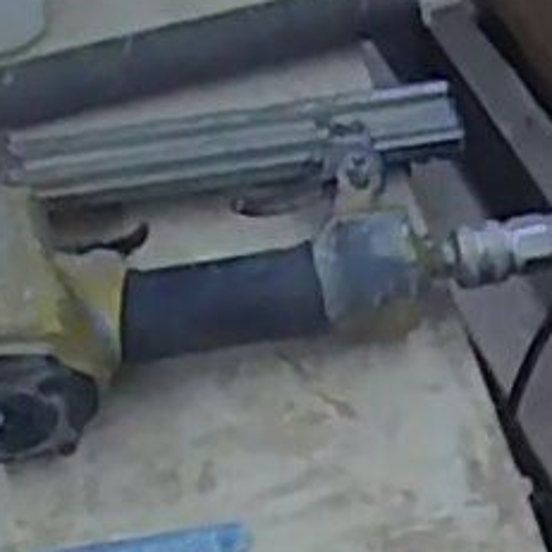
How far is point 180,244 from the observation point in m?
0.602

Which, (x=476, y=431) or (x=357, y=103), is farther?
(x=357, y=103)

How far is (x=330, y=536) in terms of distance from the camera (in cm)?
49.8

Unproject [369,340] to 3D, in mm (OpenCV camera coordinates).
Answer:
(38, 26, 550)

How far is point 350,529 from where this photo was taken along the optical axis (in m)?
0.501

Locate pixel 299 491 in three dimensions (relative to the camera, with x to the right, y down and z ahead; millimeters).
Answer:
(9, 83, 513)

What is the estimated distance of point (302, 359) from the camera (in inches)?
21.56

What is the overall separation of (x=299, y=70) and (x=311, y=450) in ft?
0.629

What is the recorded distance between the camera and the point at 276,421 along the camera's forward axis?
1.753ft

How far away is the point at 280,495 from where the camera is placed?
1.683ft

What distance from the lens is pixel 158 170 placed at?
0.593m

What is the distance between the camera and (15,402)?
1.615 feet

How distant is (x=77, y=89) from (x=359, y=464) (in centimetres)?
22.3

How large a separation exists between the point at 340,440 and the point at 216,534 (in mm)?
62

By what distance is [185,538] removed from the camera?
0.499 metres

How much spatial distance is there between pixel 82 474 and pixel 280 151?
0.167 m

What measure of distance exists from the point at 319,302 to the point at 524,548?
12.2 cm

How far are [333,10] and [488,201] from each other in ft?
2.592

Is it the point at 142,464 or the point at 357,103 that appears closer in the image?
the point at 142,464

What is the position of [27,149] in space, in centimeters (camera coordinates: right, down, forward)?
(-10.9, -5.5, 60.2)
